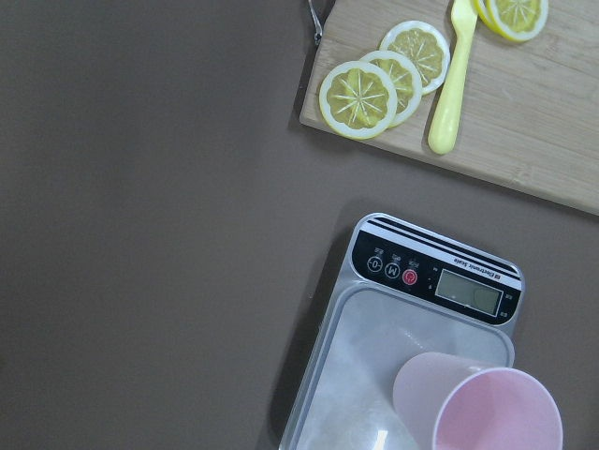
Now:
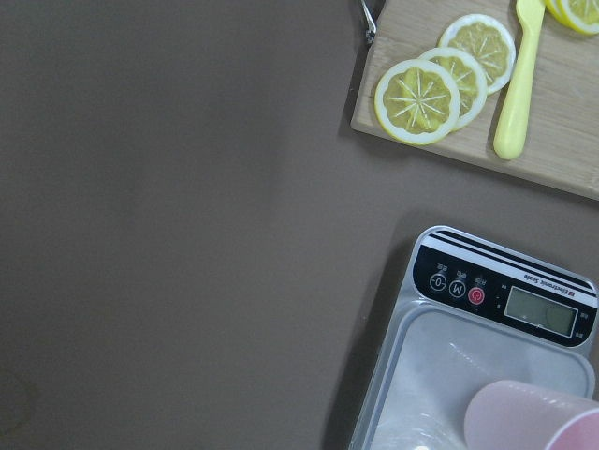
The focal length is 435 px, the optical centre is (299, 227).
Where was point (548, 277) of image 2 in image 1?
[476, 261]
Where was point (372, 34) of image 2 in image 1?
[319, 36]
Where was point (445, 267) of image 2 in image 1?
[381, 251]
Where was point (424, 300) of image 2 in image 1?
[362, 280]
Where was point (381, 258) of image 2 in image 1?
[325, 242]
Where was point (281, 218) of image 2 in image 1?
[233, 205]
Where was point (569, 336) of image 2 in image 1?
[494, 315]
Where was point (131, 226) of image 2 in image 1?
[92, 209]
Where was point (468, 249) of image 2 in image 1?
[403, 235]
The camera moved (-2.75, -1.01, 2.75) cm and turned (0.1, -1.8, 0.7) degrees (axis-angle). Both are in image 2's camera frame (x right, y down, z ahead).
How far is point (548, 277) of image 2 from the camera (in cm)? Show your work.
Match in image 1: (476, 261)
Lens distortion: small
With the camera's turn undone = (476, 261) rotated by (-0.1, 1.8, -0.7) degrees = (493, 260)
Parallax in x = 493 - 548 = -55 px
Pixels from centre = 493 - 299 = 194 px
Depth = (focal length * move right - pixels from centre * move ahead) / parallax = (435 * (-2.75) - 194 * 2.75) / (-55) = (-1196.25 - 533.5) / (-55) = -1729.75 / (-55) = 31.4 cm
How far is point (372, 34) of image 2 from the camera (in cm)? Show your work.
Match in image 1: (319, 36)
Lens distortion: small
With the camera's turn undone = (319, 36) rotated by (-0.1, 1.8, -0.7) degrees = (330, 36)
Parallax in x = 330 - 372 = -42 px
Pixels from centre = 330 - 299 = 31 px
Depth = (focal length * move right - pixels from centre * move ahead) / parallax = (435 * (-2.75) - 31 * 2.75) / (-42) = (-1196.25 - 85.25) / (-42) = -1281.5 / (-42) = 30.5 cm
